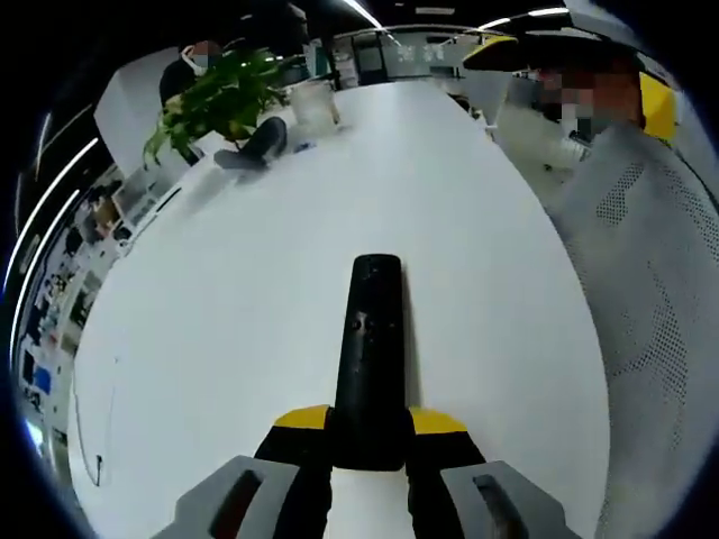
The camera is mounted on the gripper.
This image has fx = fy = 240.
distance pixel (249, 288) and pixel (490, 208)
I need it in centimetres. 25.9 centimetres
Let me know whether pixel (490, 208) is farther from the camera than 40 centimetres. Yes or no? No
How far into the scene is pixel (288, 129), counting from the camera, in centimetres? 55.2 centimetres
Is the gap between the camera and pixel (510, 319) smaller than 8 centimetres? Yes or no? No
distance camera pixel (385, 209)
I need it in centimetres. 24.1 centimetres
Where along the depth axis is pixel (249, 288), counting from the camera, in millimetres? 214 millimetres
